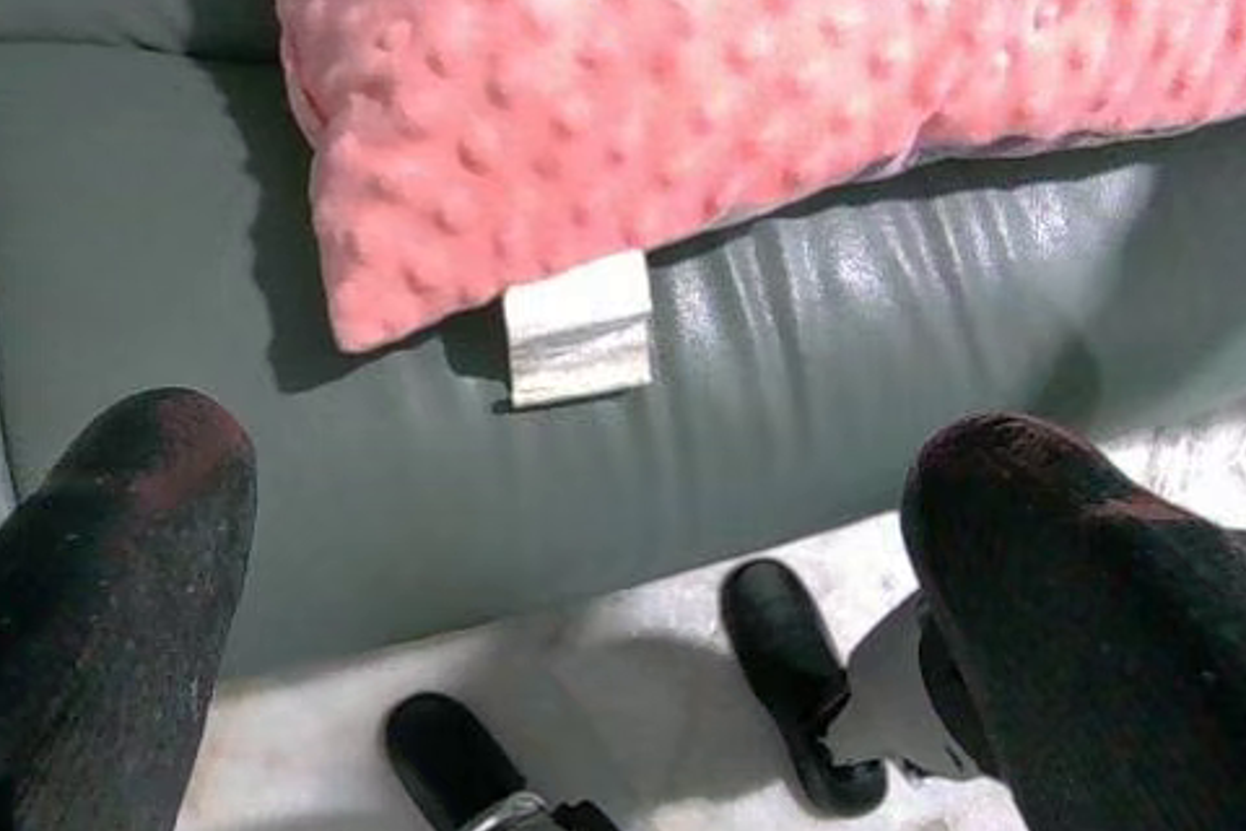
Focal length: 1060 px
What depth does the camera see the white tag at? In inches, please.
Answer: 12.3 inches.
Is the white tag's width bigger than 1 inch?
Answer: Yes.
